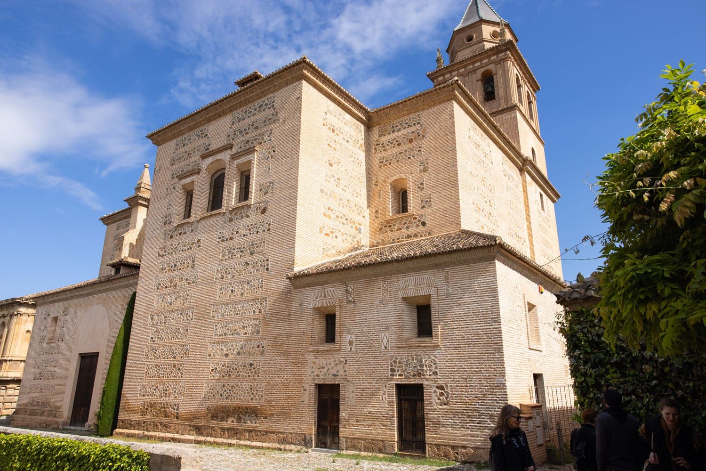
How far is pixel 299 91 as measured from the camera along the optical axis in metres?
14.3

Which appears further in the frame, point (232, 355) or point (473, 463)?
point (232, 355)

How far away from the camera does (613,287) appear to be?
5.23m

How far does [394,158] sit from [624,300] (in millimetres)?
11132

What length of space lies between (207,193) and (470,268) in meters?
9.53

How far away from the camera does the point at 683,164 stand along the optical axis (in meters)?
4.80

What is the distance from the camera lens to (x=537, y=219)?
19281 mm

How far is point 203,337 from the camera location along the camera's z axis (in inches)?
550

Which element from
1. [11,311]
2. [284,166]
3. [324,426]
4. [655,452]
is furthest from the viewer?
[11,311]

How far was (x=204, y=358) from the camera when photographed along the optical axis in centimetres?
1366

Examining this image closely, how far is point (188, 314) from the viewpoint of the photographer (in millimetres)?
14578

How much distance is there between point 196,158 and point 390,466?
1199 cm

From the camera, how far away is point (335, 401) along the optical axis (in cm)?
1123

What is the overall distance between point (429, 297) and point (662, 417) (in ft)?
20.2

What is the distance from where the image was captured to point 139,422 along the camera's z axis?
14.6 metres

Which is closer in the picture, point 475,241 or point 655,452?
point 655,452

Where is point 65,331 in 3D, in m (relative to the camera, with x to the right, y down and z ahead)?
(-11.72, 3.91, 19.70)

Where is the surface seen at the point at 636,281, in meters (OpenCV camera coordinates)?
(2.82, 0.46, 4.81)

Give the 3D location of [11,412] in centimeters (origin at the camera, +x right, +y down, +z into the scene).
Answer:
(-1650, 854, 2334)

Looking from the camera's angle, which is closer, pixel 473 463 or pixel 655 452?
pixel 655 452

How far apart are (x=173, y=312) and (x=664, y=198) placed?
45.3 feet

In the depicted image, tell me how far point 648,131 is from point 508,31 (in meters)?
20.7

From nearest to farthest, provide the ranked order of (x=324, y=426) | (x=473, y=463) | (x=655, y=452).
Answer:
(x=655, y=452)
(x=473, y=463)
(x=324, y=426)
